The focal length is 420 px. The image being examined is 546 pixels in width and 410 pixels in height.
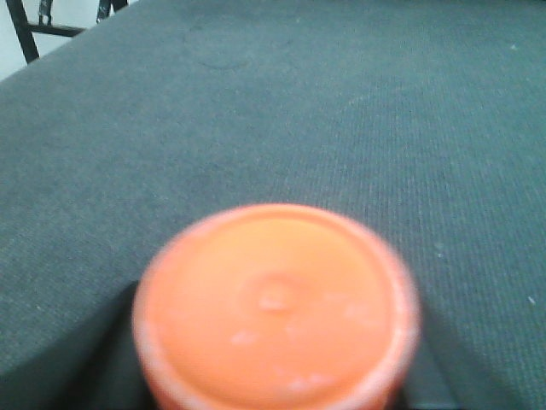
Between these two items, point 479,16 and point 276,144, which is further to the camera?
point 479,16

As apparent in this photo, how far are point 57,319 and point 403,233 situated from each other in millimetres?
134

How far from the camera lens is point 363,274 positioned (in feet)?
0.264

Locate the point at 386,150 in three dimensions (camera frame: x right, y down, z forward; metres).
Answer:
(0.064, -0.019, 0.224)

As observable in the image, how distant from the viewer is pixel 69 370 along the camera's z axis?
2.59 inches

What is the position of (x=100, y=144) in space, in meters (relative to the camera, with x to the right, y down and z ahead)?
(-0.086, -0.022, 0.221)

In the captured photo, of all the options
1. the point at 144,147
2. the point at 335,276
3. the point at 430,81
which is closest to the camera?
the point at 335,276

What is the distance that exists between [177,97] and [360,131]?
11.2cm

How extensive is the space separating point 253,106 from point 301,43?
107 mm

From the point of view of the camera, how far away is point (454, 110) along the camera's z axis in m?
0.257

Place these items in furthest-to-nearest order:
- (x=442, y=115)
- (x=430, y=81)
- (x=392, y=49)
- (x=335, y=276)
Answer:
(x=392, y=49) > (x=430, y=81) > (x=442, y=115) > (x=335, y=276)

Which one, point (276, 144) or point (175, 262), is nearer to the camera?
point (175, 262)

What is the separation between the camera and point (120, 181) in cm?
19.9

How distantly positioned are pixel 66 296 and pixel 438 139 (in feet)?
0.641

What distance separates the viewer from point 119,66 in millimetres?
294

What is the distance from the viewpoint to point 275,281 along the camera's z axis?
7.9cm

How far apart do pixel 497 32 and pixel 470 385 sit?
14.76 inches

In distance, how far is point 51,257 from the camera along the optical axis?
163mm

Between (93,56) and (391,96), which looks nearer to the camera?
(391,96)

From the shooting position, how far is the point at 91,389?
67 mm

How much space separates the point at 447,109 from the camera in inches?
10.14

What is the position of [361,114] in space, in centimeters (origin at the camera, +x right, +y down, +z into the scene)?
(5.7, -4.4, 25.2)

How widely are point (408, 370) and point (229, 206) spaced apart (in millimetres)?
125
